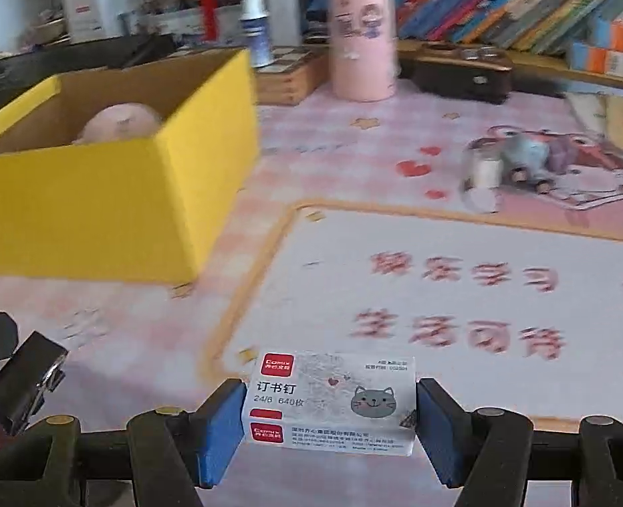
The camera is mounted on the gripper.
What distance is the spot at pixel (388, 461) from the camera at (m)? Round it.
0.25
Depth difference? the spot at pixel (531, 159) vs. the spot at pixel (348, 488). Answer in m. Round it.
0.14
For the log: distance between the spot at pixel (348, 488) and the spot at pixel (531, 411) (m)? Round it.
0.11
i need the depth for the spot at pixel (531, 411)
Answer in m. Round it.
0.25
How much distance separates the camera from the spot at pixel (434, 438) (m)? Round it.
0.11
How distant is the spot at pixel (531, 159) from the spot at pixel (388, 461) (m)? Round it.
0.29
Verify: the spot at pixel (496, 491) has smaller depth from the camera than the spot at pixel (406, 294). (yes/no)
yes
